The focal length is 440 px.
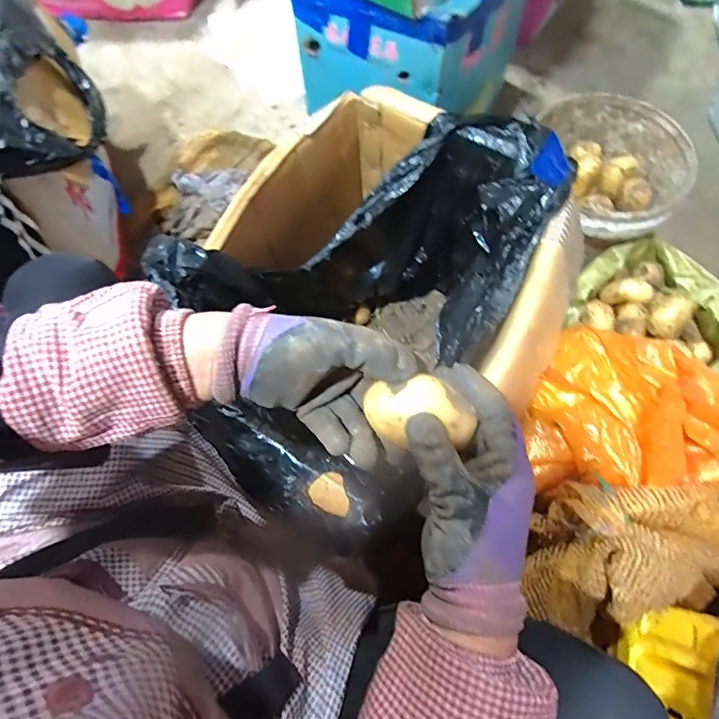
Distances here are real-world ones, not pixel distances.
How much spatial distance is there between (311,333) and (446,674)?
201mm

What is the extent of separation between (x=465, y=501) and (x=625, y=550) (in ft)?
0.923

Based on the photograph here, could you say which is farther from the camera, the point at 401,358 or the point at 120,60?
the point at 120,60

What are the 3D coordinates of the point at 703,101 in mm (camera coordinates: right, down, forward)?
(805, -604, 1030)

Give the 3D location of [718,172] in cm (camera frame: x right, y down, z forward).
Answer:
(83.3, -43.5, 102.1)

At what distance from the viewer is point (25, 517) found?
38.4 centimetres

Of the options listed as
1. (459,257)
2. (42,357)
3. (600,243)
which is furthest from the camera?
(459,257)

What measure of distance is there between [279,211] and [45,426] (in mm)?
440

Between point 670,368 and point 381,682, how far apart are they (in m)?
0.441

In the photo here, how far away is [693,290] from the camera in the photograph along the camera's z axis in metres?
0.703

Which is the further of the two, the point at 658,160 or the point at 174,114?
the point at 174,114

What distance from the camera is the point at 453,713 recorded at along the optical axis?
230 mm

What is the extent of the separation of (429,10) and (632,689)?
0.818 metres

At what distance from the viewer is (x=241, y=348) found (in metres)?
0.269

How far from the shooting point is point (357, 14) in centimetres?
68.0

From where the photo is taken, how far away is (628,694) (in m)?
0.314

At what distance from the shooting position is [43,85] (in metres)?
0.710

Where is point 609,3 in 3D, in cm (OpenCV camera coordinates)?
(62.7, -89.3, 110.5)

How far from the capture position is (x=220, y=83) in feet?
3.713

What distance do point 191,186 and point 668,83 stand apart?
1.146m

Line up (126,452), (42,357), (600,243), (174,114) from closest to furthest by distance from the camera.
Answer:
(42,357)
(126,452)
(600,243)
(174,114)

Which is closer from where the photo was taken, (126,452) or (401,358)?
(401,358)

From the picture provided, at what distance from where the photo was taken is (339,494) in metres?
0.413
